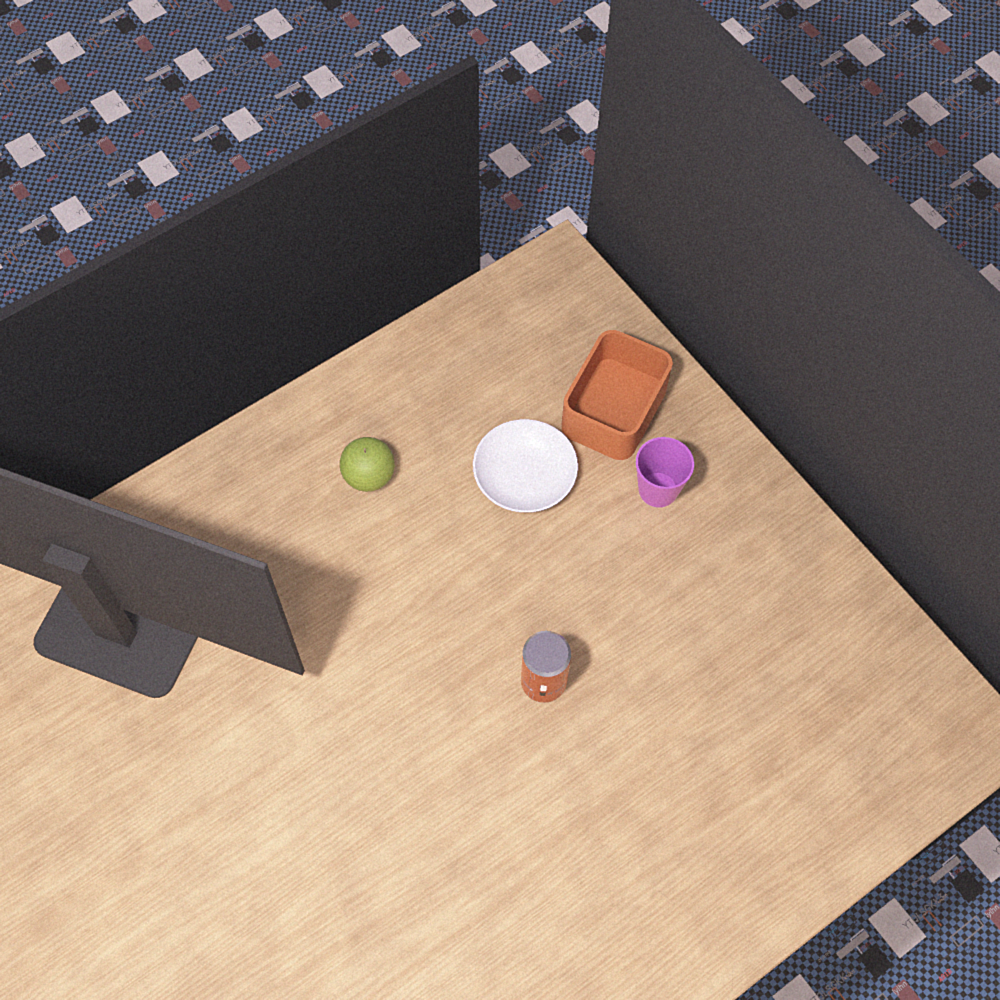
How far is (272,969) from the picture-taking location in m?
1.843

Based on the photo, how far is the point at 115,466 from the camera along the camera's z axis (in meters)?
2.629

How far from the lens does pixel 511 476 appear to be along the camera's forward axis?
2158 mm

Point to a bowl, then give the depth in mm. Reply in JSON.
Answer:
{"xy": [525, 465], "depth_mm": 2166}

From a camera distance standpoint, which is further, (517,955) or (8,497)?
(517,955)

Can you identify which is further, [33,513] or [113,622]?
[113,622]

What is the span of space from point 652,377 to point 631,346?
7.3cm

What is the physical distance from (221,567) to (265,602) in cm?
8.2

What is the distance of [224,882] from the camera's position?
1891 millimetres

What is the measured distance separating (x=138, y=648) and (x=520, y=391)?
2.307 ft

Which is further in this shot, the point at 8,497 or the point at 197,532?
the point at 197,532

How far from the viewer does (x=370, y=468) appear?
6.849 ft

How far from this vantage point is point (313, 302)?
2614 millimetres

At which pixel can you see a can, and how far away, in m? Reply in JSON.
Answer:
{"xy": [545, 666], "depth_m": 1.900}

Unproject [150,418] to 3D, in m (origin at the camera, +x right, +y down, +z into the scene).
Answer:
(-0.640, -0.149, 2.578)

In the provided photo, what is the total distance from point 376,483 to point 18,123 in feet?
6.646

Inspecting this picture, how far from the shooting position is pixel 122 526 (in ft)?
5.380

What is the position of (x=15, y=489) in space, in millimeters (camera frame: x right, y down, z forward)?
(-573, -12, 1666)

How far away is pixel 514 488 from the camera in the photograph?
214.9 cm
